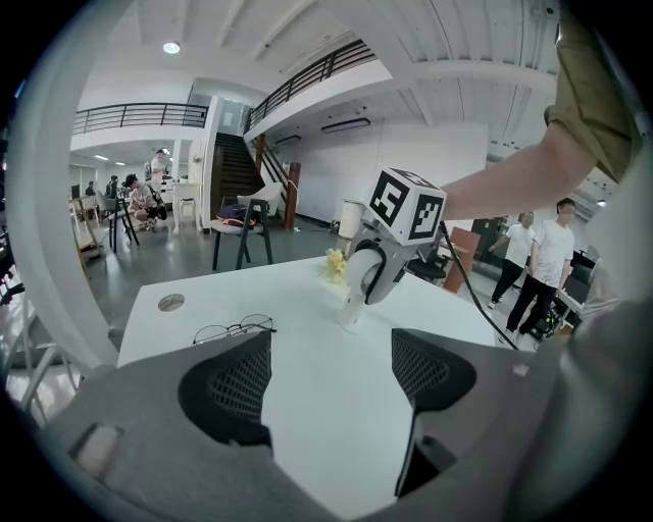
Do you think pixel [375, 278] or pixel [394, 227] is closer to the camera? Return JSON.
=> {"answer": "pixel [394, 227]"}
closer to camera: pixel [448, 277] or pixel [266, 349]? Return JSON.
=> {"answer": "pixel [266, 349]"}
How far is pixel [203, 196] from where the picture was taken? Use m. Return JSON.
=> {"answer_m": 1.75}
